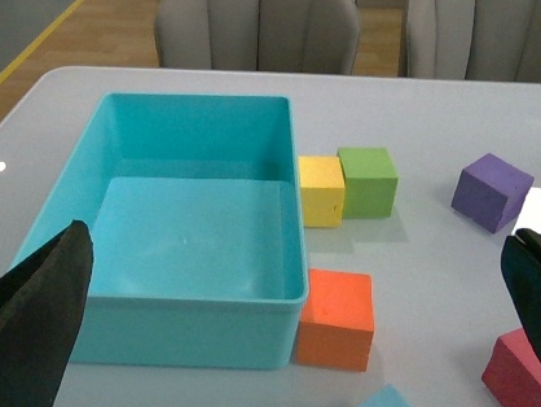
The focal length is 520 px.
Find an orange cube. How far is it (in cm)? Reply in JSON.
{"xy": [337, 316], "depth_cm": 41.8}
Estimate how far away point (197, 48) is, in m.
1.132
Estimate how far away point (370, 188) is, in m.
0.580
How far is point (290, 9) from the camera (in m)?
1.079
